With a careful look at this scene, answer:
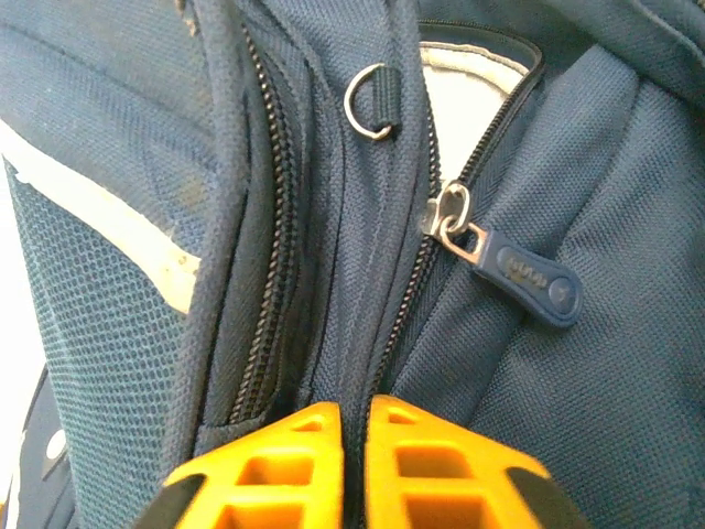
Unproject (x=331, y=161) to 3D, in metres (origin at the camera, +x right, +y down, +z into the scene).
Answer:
(-0.004, -0.023, 0.101)

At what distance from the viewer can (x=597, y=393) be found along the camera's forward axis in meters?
0.102

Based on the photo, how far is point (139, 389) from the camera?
0.284ft

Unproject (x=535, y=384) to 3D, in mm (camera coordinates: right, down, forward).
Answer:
(47, 30, 106)

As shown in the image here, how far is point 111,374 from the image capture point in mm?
90

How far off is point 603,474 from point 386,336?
0.204 feet

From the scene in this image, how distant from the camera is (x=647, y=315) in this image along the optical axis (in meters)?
0.105

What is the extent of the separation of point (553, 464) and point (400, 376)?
0.142ft

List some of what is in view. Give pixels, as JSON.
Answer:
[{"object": "metal ring", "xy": [369, 98]}]

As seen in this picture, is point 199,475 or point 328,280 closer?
point 199,475

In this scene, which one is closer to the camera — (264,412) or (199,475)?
(199,475)

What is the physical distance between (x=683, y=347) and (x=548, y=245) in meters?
0.039

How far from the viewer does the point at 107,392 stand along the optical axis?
9.0cm

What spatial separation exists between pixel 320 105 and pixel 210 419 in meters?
0.074

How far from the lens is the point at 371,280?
0.090m

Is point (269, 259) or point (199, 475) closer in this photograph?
point (199, 475)

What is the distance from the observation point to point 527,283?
98mm

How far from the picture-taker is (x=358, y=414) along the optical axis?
85 millimetres
